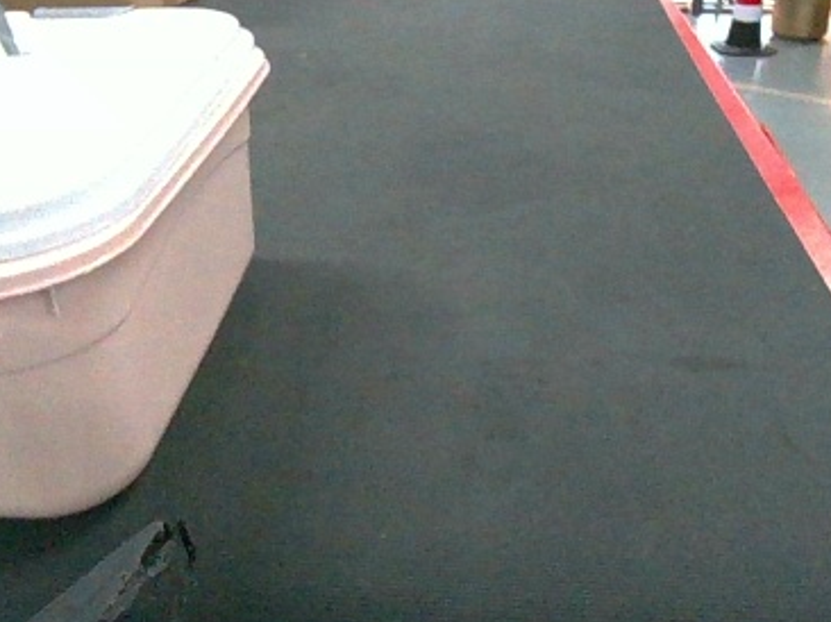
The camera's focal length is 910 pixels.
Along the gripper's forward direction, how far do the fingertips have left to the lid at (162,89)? 37.2 cm more.
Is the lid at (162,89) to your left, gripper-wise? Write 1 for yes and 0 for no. 1
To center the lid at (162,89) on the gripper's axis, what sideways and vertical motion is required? You'd move 16.2 cm to the left and 4.7 cm down.
